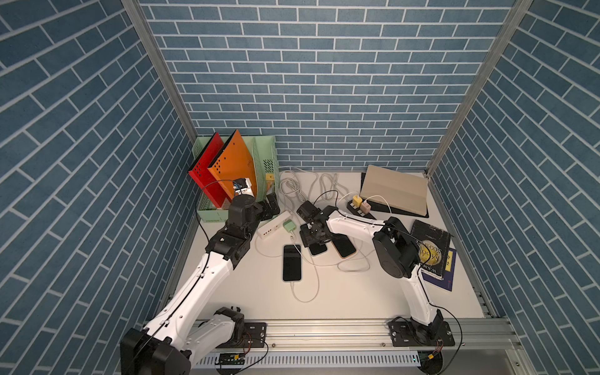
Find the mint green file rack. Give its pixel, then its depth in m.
(201, 143), 1.003 m
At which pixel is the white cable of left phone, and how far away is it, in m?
(315, 267), 0.905 m
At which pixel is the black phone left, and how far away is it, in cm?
(292, 257), 91.6 cm
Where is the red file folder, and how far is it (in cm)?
(199, 170), 84.2 cm
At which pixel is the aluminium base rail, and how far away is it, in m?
(283, 336), 0.765 m
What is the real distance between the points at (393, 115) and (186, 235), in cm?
106.8
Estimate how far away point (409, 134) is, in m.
1.103
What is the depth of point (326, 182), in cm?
119.1
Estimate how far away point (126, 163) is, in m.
0.689
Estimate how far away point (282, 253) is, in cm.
93.6
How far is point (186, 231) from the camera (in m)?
1.045
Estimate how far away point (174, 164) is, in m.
0.947
